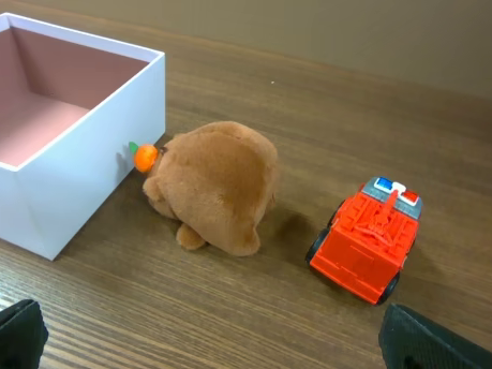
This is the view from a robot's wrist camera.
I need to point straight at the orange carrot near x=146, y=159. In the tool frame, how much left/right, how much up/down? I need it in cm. It's 5.5 cm left and 2.3 cm down.
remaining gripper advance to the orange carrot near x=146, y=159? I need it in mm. Approx. 199 mm.
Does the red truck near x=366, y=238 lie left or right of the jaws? Hmm, right.
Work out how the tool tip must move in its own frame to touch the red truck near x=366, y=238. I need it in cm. Move the gripper 9.5 cm right, 4.5 cm down and 11.4 cm forward.
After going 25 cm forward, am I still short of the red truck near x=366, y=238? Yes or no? no
